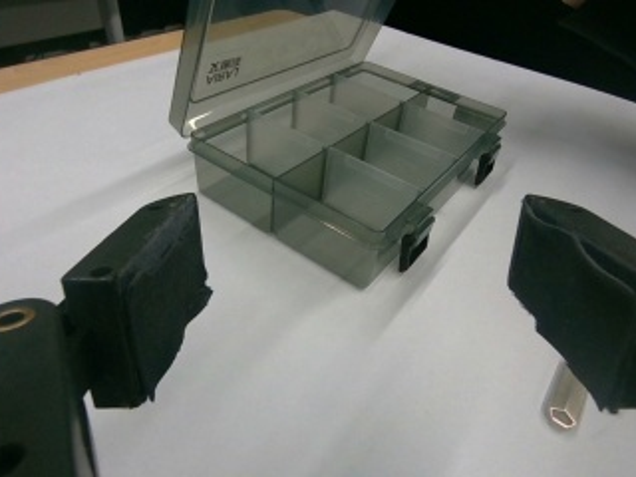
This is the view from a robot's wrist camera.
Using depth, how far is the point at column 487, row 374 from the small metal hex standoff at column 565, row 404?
Roughly 34 millimetres.
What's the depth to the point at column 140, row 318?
Roughly 76 millimetres.
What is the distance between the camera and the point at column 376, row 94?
Roughly 328 millimetres.
